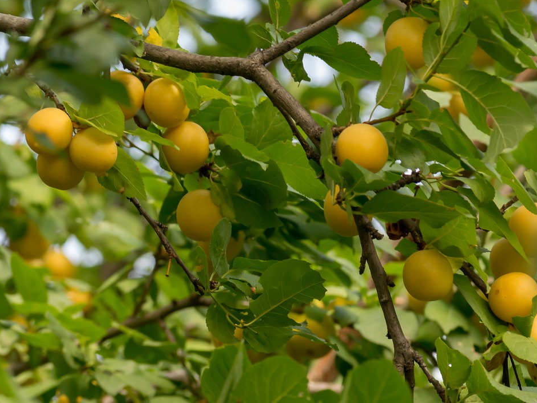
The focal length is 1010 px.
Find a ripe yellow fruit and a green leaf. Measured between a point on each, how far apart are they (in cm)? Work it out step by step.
Ripe yellow fruit: pixel (362, 146), depth ≈ 53.3 cm
Green leaf: pixel (408, 209), depth ≈ 53.2 cm
Difference in the image plane ≈ 4.1 cm
Depth difference = 53.3 − 53.2 = 0.1 cm
Straight-line distance = √(difference in the image plane² + depth difference²) = √(4.1² + 0.1²) = 4.1 cm
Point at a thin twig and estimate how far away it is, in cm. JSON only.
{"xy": [167, 244], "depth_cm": 62.7}
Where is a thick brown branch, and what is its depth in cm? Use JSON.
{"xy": [327, 19], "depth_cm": 58.6}
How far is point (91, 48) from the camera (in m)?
0.416
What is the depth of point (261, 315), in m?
0.587
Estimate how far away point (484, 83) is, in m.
0.551
